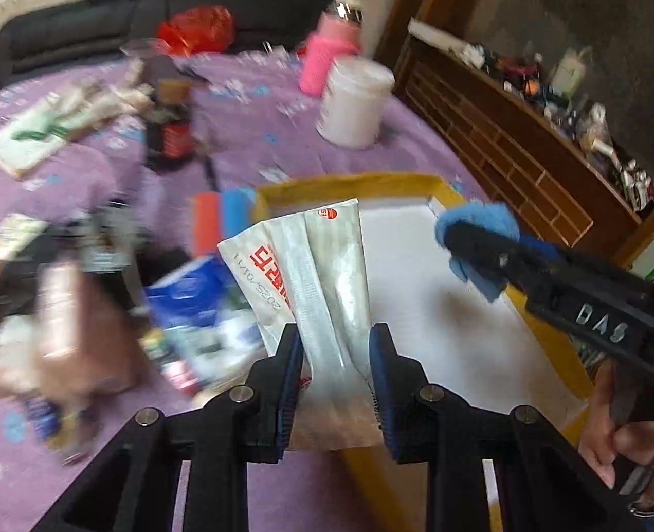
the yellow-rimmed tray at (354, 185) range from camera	31 centimetres
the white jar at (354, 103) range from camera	35 centimetres
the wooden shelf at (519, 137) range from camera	76 centimetres
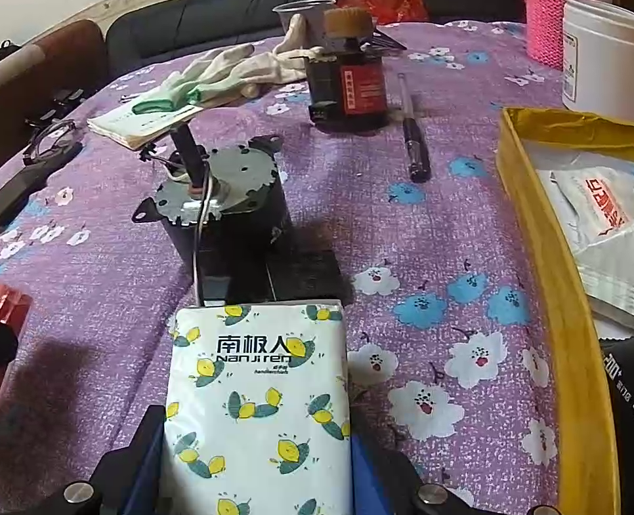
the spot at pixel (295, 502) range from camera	9 centimetres
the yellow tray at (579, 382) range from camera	10 centimetres
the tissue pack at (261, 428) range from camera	10 centimetres
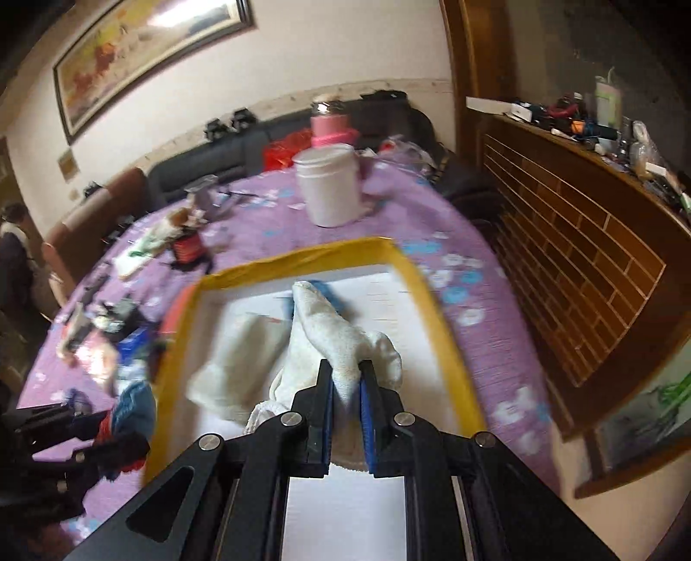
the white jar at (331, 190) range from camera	34 centimetres
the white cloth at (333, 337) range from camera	12 centimetres
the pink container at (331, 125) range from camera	40 centimetres
